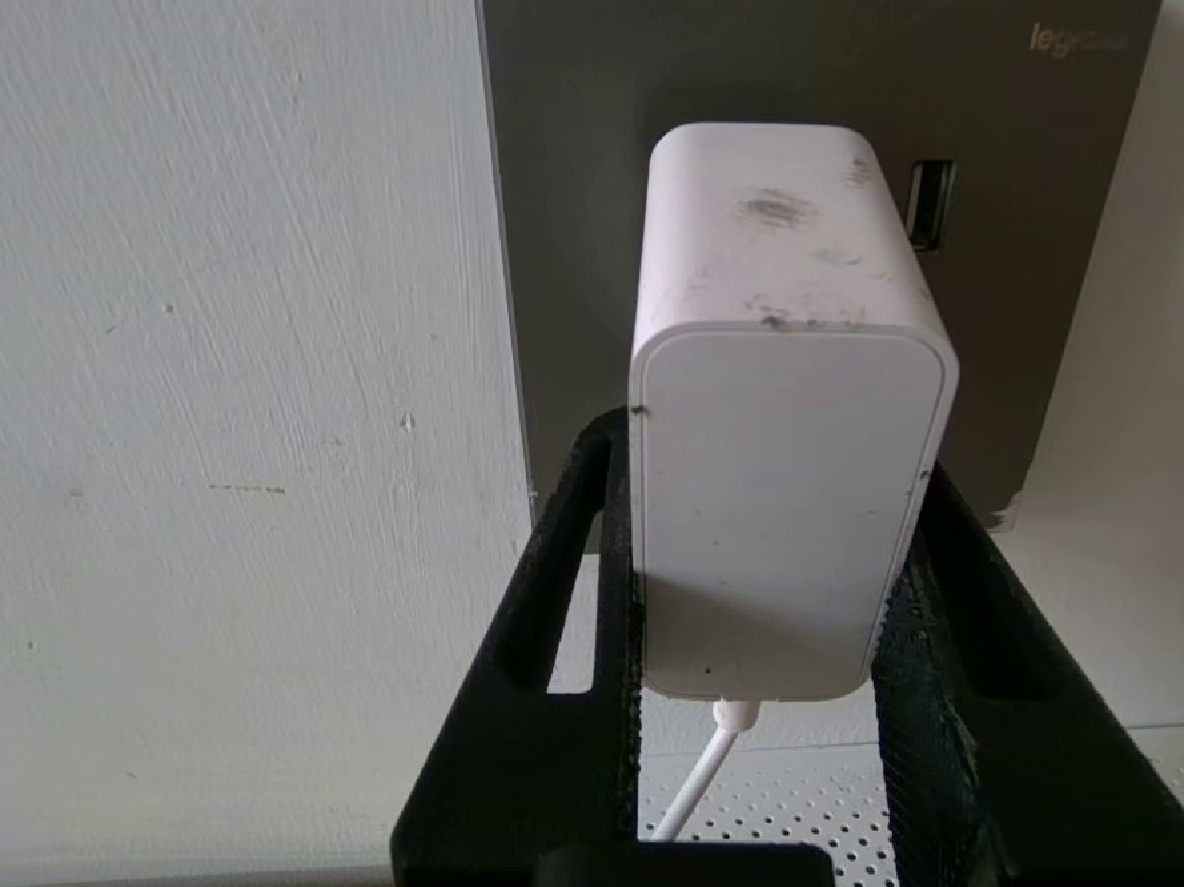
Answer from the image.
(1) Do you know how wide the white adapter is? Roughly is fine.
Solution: 3 centimetres
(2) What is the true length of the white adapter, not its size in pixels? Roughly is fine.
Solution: 8 centimetres
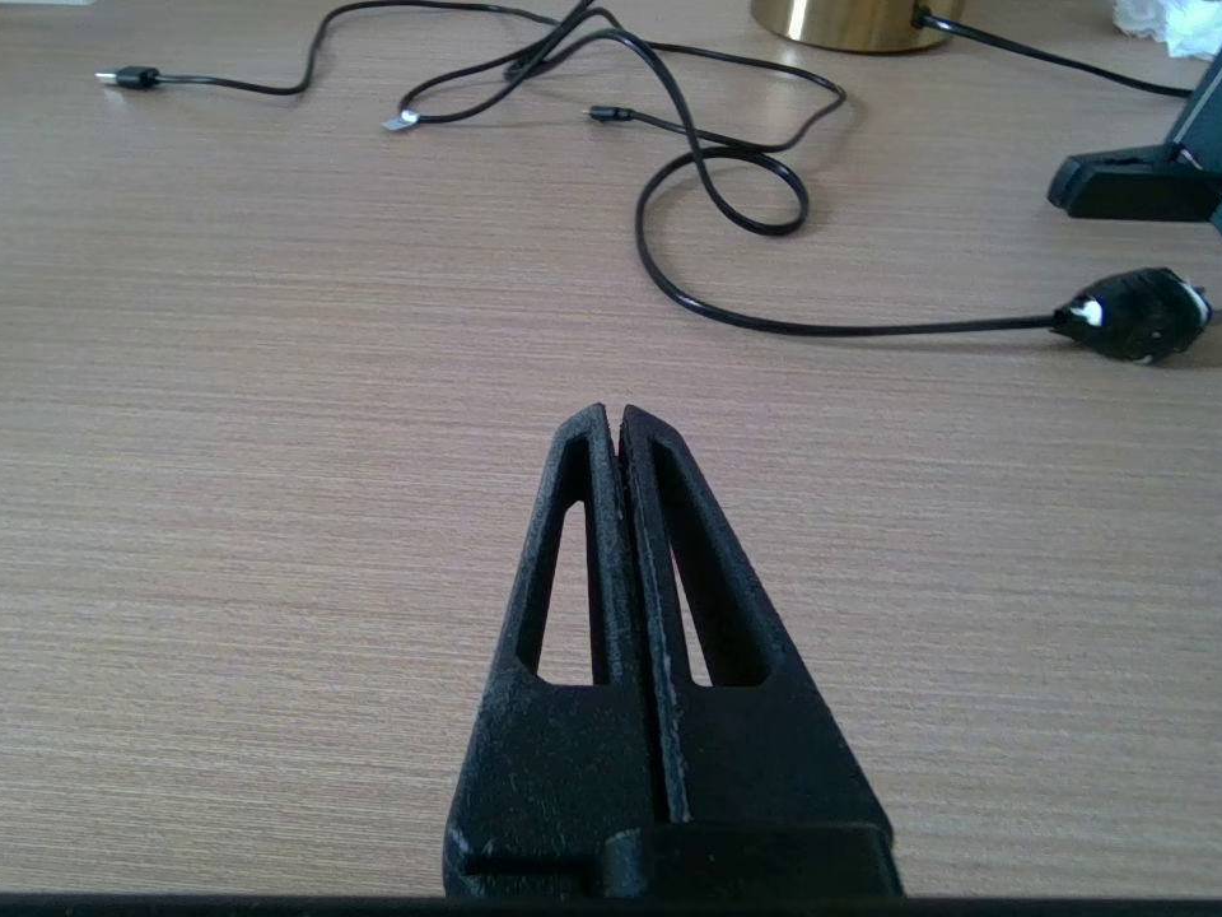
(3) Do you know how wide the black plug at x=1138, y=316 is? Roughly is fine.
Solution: 3 centimetres
